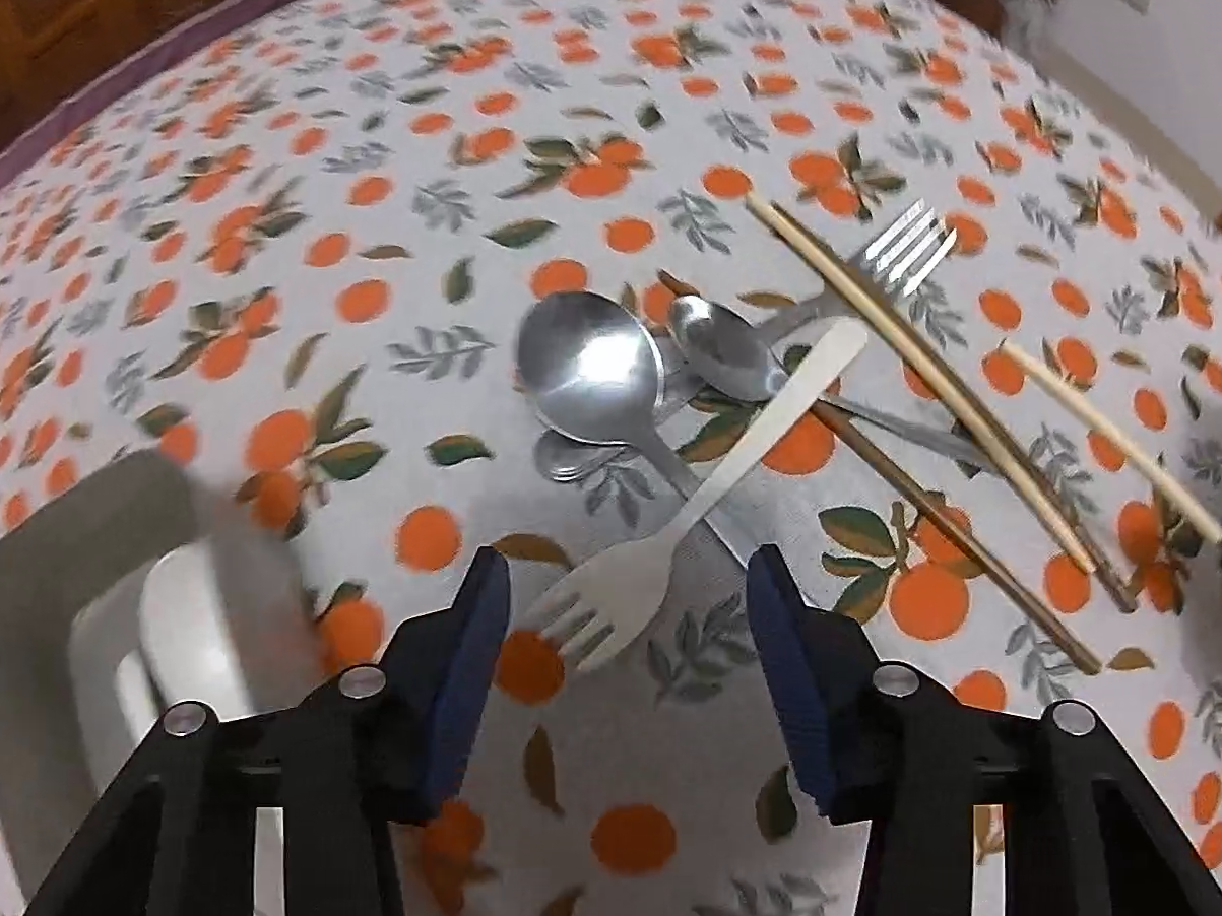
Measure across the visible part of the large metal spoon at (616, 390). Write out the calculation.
Actual size ~ 3.8 cm
Edges: (590, 443), (647, 331)
Size in the image = sqrt((647 - 590)**2 + (443 - 331)**2) = 126 px
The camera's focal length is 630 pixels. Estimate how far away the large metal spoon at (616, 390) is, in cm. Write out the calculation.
Distance from the camera = focal length * actual size / size in the image = 630 * 3.8 / 126 = 19.0 cm
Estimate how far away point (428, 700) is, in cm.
8.2
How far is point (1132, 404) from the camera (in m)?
0.198
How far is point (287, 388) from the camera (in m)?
0.207
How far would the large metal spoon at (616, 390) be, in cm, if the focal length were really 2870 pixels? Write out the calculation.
Distance from the camera = focal length * actual size / size in the image = 2870 * 3.8 / 126 = 86.6 cm
